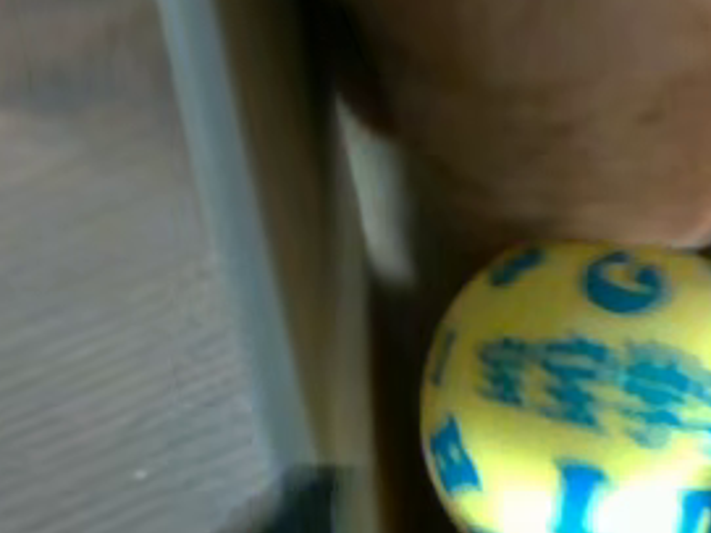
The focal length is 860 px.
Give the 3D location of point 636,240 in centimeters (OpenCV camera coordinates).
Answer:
(4.3, -0.4, 12.7)

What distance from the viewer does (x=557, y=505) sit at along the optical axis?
12.1 centimetres

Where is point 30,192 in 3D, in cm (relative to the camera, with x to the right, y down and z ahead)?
(-7.1, -1.7, 20.6)

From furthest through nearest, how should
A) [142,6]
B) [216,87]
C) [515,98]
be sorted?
[142,6] → [515,98] → [216,87]

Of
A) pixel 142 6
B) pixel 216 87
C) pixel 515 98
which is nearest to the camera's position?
pixel 216 87

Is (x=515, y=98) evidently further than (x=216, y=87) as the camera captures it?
Yes

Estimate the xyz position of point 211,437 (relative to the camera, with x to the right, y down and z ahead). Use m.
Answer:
(-0.032, 0.039, 0.209)

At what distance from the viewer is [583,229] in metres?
0.129

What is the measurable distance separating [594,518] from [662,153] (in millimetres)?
53

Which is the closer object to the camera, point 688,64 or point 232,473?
point 688,64

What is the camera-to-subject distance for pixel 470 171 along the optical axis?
12.8 centimetres

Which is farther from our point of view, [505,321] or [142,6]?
[142,6]

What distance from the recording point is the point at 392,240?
195 mm

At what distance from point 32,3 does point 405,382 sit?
11.8cm

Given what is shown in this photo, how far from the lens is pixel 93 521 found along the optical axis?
0.705 ft

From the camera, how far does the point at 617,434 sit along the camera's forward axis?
0.118m

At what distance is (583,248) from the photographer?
0.427 ft

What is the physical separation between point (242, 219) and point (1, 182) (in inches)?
4.99

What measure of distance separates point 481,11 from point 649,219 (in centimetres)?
4.1

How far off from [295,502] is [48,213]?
139mm

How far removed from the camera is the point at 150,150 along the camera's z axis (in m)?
0.202

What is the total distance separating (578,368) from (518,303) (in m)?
0.015

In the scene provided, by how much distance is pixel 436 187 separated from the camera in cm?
13.6
